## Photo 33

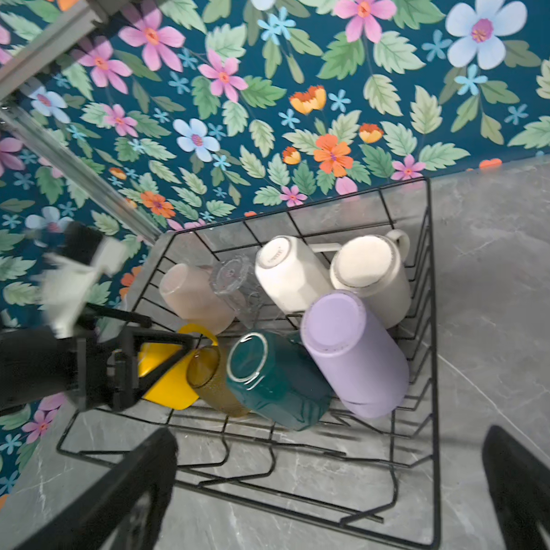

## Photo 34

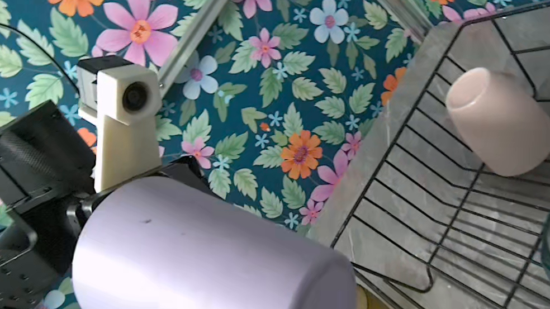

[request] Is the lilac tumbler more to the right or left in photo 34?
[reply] Left
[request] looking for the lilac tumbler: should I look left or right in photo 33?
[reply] Right
